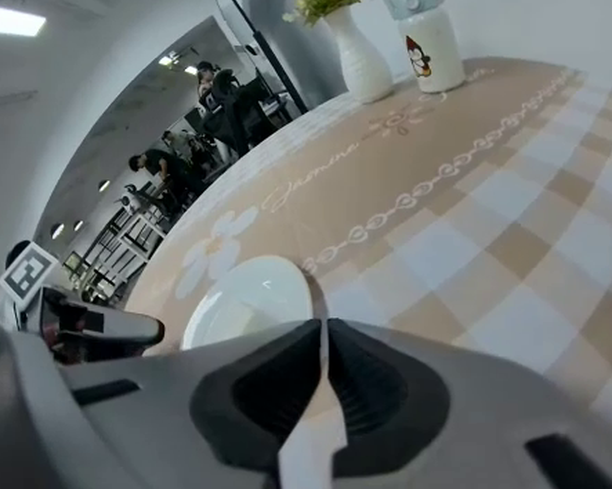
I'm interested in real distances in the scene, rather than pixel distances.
Question: Distance of the spot at pixel (141, 236) relative to the spot at pixel (445, 40)?
Answer: 175.3 in.

Question: In this picture, how far from the camera is the spot at pixel (470, 133)?
Answer: 6.3 in.

Question: Given the spot at pixel (445, 40) and the spot at pixel (511, 270), return the one closer to the camera.
Answer: The spot at pixel (511, 270).

Question: hey which is further back, the spot at pixel (243, 292) or the spot at pixel (141, 236)
Answer: The spot at pixel (141, 236).

Question: Tell me which of the spot at pixel (423, 380) and the spot at pixel (134, 268) sits nearer to the lens.
Answer: The spot at pixel (423, 380).

Question: how far apart the spot at pixel (423, 380) and the spot at pixel (511, 270)
Answer: 3.5 in.

Question: Estimate, in the real 3D scene, the distance from the spot at pixel (134, 268) to the spot at pixel (470, 133).
Answer: 176.7 in.

